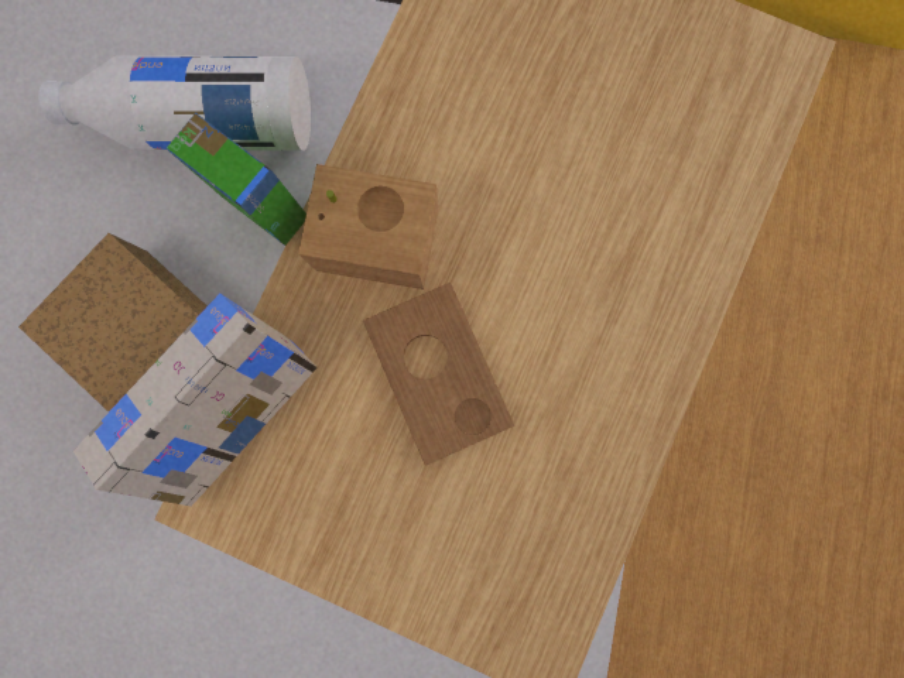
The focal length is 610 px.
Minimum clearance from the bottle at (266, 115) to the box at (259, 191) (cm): 0.6
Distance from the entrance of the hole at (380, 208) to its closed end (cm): 1.0
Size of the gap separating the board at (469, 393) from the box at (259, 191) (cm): 8.3
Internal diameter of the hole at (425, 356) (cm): 3.2
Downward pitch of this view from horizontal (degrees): 84
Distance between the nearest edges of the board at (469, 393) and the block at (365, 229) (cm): 0.4
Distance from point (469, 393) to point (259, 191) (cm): 19.7
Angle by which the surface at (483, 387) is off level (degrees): 0
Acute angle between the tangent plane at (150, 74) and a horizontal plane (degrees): 11
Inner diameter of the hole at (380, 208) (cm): 3.2
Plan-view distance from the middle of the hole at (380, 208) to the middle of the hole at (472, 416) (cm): 15.3
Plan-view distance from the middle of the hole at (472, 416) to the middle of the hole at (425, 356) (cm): 5.5
